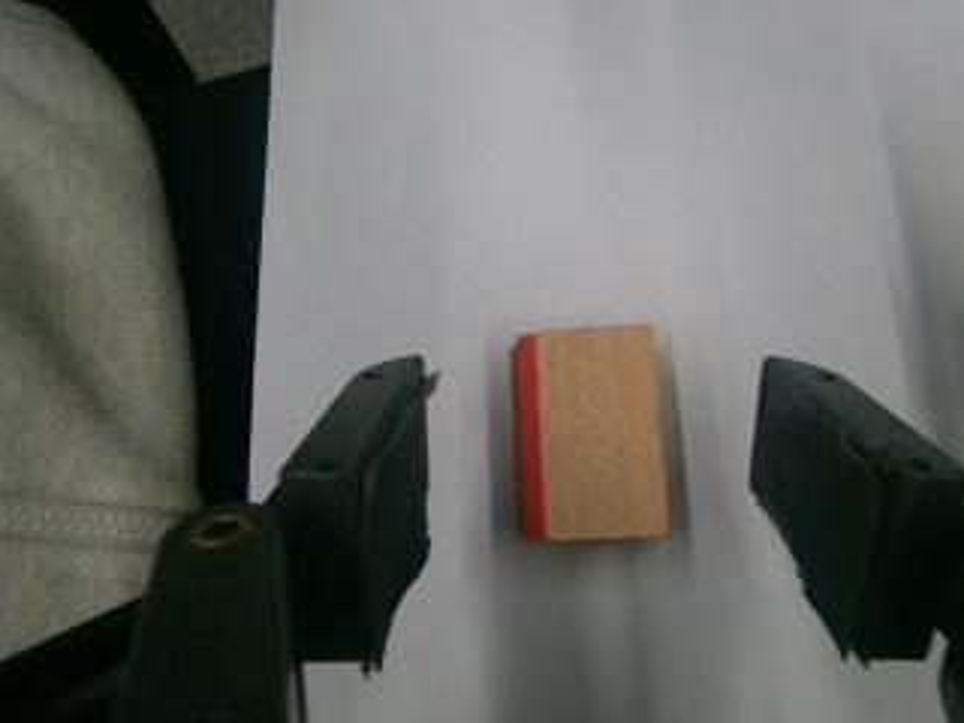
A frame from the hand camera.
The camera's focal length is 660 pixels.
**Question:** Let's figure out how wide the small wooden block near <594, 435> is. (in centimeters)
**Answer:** 2.4 cm

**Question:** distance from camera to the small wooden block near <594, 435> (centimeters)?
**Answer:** 10.8 cm

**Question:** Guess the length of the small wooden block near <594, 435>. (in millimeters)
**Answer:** 34 mm

